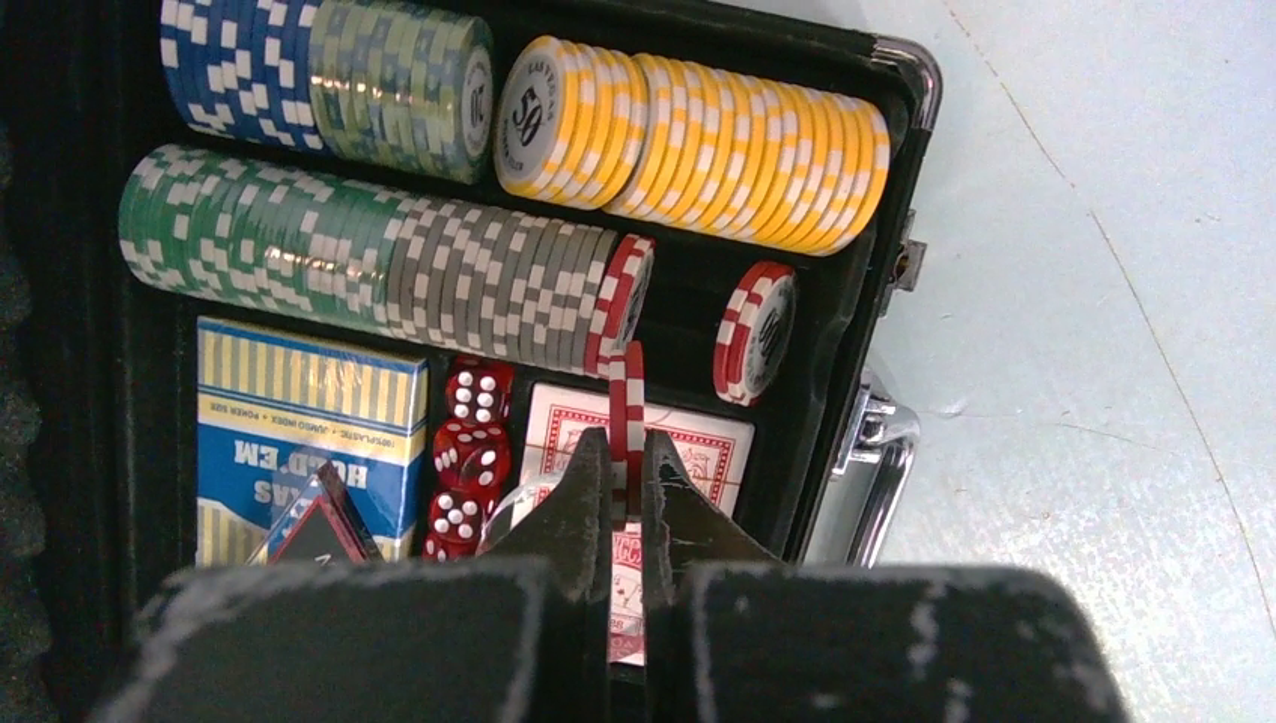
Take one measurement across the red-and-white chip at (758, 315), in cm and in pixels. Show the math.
True size ≈ 3.8 cm
Edges: (734, 403), (774, 262)
Size in the image = √((774 − 734)² + (403 − 262)²) = 147 px
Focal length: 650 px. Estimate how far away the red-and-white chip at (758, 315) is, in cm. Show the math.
Depth = focal length × true size ÷ size in the image = 650 × 3.8 ÷ 147 = 16.8 cm
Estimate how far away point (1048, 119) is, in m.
0.18
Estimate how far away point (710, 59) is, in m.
0.16
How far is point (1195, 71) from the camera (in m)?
0.18
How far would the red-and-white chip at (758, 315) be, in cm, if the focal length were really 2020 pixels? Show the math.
Depth = focal length × true size ÷ size in the image = 2020 × 3.8 ÷ 147 = 52.2 cm
